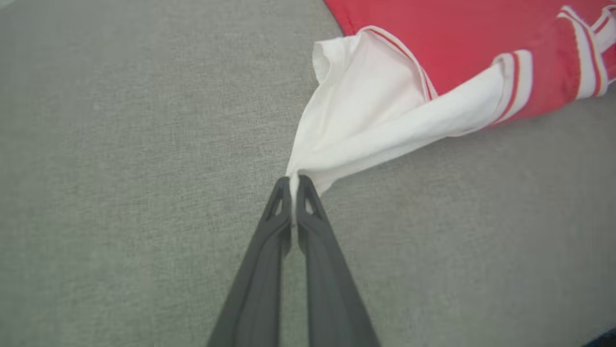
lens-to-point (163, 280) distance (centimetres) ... 13
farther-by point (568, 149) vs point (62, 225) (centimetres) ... 4
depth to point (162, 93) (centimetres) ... 18
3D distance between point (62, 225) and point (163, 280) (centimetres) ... 8
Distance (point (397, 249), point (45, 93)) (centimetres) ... 30
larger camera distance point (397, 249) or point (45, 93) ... point (45, 93)
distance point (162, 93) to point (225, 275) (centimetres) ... 15
